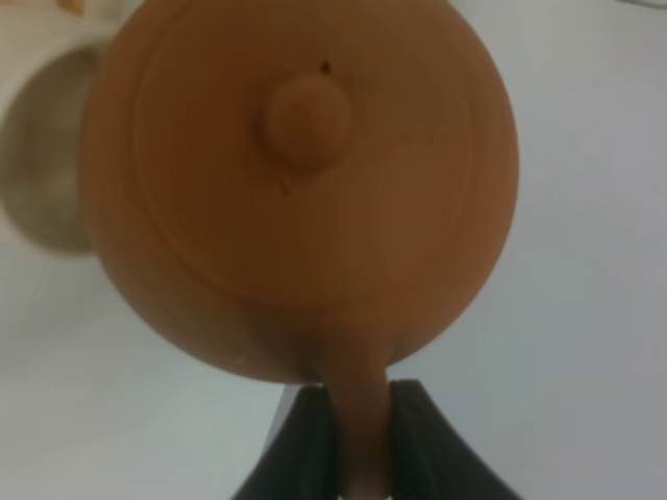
* **front-most of the point at (124, 317), the brown teapot at pixel (303, 188):** brown teapot at pixel (303, 188)
* **depth at the point at (639, 158) (cm):** 29.2
* **the point at (658, 90) range from camera (cm):** 28.3
* **distance camera to the point at (240, 48) (cm):** 11.4
* **sensor-to-point at (640, 147) distance (cm):** 29.0
* **measured depth of the point at (226, 120) (cm):** 11.3
* **the point at (509, 361) distance to camera (cm):** 31.7
